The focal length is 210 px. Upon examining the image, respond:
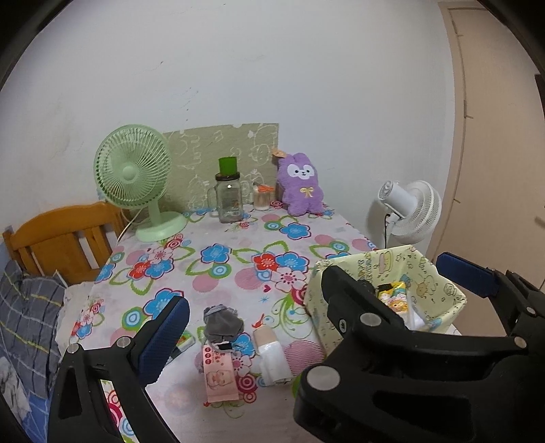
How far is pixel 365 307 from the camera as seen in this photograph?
0.069 meters

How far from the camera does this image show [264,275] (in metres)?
0.412

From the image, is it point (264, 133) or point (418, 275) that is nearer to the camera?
point (418, 275)

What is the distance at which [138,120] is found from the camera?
494 mm

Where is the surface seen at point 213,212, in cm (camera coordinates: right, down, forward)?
(-20.5, -8.9, 68.4)

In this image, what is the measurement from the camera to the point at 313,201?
64.1 cm

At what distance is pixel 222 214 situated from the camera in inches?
23.52

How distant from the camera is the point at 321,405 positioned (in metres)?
0.035

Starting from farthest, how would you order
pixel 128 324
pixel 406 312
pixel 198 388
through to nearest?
pixel 128 324 → pixel 406 312 → pixel 198 388

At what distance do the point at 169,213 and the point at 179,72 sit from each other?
479 mm

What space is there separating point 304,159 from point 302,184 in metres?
0.111

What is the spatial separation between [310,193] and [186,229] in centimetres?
38.9

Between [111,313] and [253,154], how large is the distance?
2.032 ft

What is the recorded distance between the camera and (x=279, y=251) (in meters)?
0.480

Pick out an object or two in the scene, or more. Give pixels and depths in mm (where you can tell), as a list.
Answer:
- green lid (228, 166): 542 mm
- purple plush bunny (299, 187): 631 mm
- pink tissue pack (219, 378): 217 mm
- small jar (263, 199): 669 mm
- wooden chair (61, 235)
- grey sock (222, 323): 270 mm

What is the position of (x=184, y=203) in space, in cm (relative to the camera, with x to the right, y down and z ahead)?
(-31.8, -12.4, 68.3)

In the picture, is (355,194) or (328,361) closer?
(328,361)

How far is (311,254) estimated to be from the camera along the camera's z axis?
1.539ft
